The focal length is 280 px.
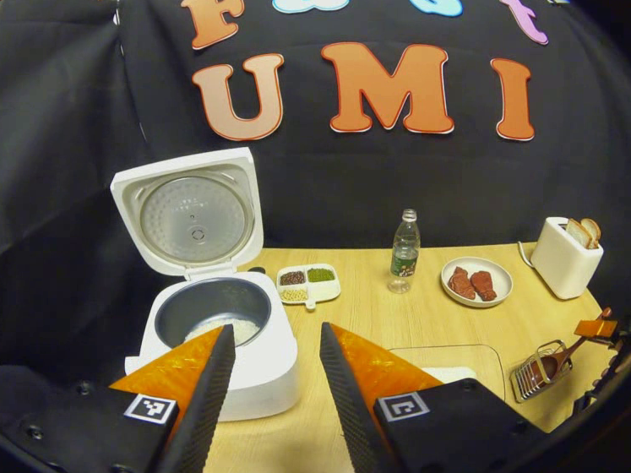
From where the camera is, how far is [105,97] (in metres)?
0.611

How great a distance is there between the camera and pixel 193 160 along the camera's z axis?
1.185 feet

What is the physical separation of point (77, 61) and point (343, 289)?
1182 millimetres

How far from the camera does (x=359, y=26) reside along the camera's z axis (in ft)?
1.724

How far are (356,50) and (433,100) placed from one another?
264 millimetres

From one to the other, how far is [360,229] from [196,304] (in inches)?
23.06

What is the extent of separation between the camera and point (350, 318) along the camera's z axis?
57.9cm

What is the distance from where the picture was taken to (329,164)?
794mm

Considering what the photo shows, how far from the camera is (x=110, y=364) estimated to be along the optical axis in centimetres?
67.7

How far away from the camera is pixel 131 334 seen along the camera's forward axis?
821 mm

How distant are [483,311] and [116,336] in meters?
1.160

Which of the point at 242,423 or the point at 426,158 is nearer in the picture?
the point at 242,423

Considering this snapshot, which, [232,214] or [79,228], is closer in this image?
[232,214]

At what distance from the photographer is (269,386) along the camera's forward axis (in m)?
0.292

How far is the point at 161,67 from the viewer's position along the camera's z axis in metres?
0.706

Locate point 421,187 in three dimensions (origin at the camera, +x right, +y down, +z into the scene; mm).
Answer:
(323, -163, 762)

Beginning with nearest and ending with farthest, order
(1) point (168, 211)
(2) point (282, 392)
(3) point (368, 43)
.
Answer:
(2) point (282, 392) → (1) point (168, 211) → (3) point (368, 43)

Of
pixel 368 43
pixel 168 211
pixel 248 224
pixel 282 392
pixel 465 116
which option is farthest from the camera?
pixel 465 116

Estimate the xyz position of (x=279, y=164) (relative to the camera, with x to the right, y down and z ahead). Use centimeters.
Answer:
(-11.3, -26.5, 83.8)

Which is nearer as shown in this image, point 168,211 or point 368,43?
point 168,211

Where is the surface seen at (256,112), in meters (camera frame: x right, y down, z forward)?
(-0.176, -0.446, 0.759)

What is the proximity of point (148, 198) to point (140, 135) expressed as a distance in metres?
0.716

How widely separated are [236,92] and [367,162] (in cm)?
49.1
